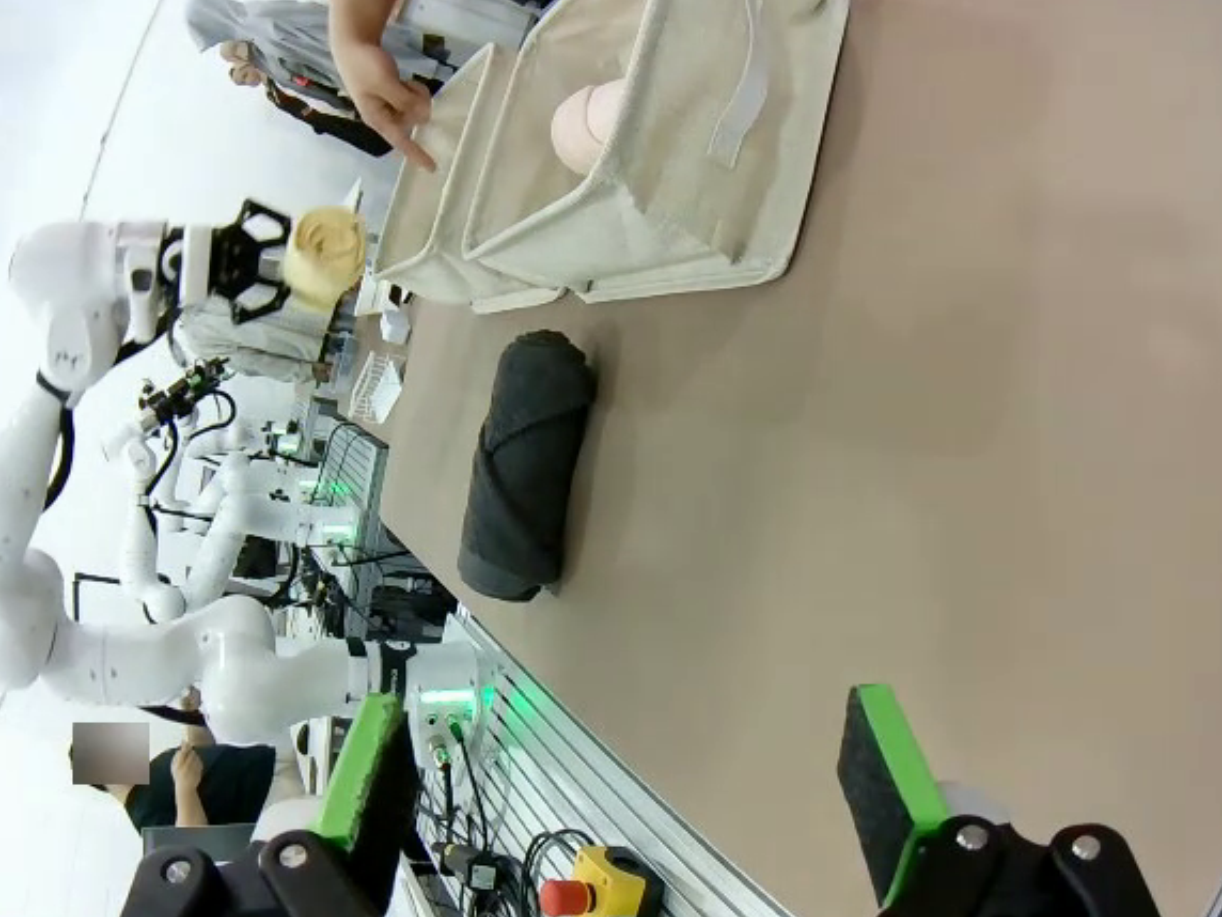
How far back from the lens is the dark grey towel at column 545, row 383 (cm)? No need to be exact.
roughly 57cm
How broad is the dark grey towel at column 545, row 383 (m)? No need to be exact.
roughly 0.08m
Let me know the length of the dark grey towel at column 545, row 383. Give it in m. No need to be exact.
roughly 0.21m
